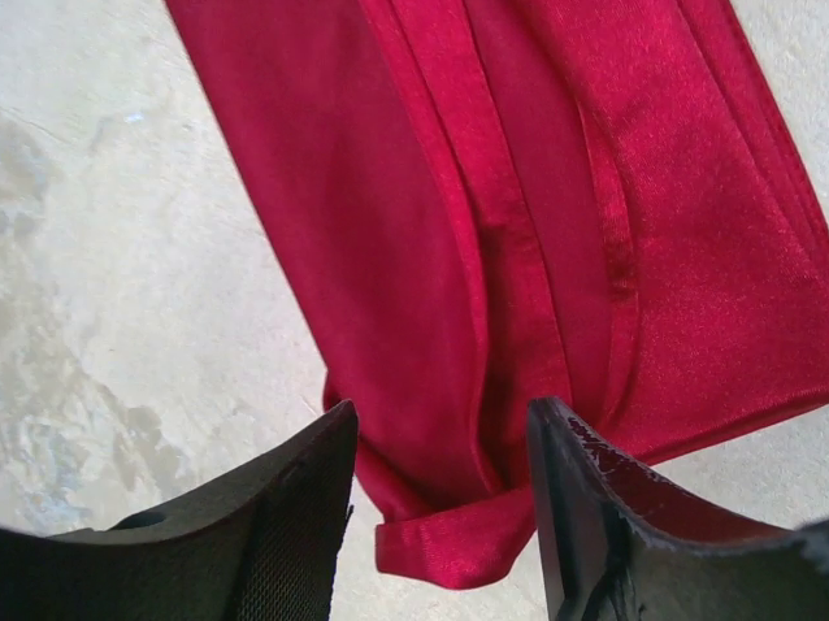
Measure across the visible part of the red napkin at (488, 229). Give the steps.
True span ≈ 15.9 cm
Edge pixels: (298, 301), (782, 120)
Apparent span = √((782 - 298)² + (301 - 120)²) = 517 px
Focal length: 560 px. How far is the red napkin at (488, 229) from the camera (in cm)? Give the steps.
Distance = focal length · true span / apparent span = 560 · 15.9 / 517 = 17.2 cm
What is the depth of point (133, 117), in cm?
20.5
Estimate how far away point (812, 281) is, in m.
0.154
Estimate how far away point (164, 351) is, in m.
0.230
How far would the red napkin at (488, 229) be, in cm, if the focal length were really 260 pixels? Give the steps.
Distance = focal length · true span / apparent span = 260 · 15.9 / 517 = 8.0 cm
